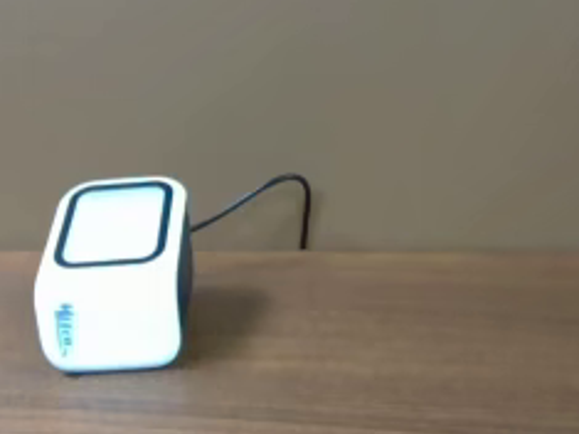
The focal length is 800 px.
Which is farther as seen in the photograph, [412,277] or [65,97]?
[65,97]

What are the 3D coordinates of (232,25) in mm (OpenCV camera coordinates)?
(-41, -137, 590)

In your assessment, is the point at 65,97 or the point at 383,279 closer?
the point at 383,279

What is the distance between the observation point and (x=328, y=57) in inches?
23.03

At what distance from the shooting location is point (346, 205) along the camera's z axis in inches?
24.75

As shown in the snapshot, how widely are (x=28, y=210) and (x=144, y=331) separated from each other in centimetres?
25.8

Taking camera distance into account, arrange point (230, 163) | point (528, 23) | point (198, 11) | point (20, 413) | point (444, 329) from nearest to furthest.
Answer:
point (20, 413) < point (444, 329) < point (528, 23) < point (198, 11) < point (230, 163)

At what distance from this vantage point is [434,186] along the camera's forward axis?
0.61m

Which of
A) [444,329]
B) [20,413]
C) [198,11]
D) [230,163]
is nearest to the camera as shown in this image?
[20,413]

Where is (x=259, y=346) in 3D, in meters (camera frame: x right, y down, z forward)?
(-0.019, 0.084, 0.510)

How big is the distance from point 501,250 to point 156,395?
0.960 feet

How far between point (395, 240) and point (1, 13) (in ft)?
1.15

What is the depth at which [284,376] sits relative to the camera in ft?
1.56

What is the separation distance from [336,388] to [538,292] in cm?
17.6

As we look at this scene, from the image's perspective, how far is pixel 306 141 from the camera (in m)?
0.61

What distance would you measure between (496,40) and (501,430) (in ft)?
0.91

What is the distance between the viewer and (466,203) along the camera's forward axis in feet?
2.00

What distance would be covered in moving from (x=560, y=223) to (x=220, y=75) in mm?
277

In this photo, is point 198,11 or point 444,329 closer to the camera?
point 444,329

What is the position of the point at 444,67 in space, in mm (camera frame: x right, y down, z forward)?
(110, -104, 572)

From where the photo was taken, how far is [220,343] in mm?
518

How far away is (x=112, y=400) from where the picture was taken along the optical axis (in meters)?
0.47

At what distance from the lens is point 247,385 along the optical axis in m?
0.47
